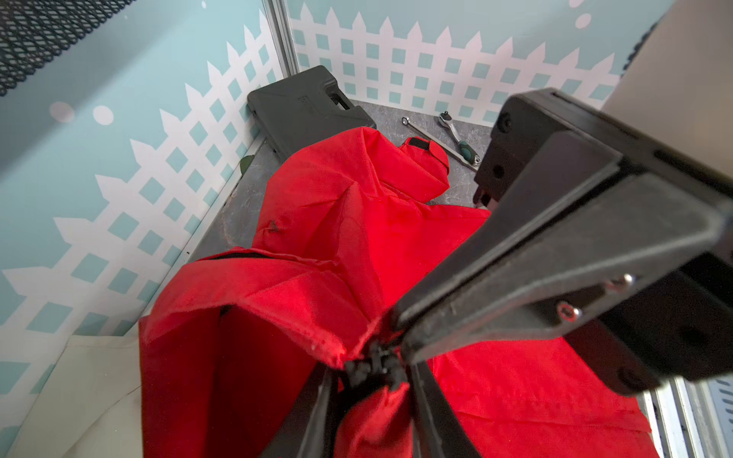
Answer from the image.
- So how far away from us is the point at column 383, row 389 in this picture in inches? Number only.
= 2.9
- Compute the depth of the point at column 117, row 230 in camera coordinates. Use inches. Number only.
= 14.0
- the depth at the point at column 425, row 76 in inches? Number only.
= 23.1
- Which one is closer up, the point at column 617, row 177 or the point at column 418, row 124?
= point at column 617, row 177
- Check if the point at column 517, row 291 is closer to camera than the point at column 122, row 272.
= yes
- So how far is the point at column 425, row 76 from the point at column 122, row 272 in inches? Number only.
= 25.8
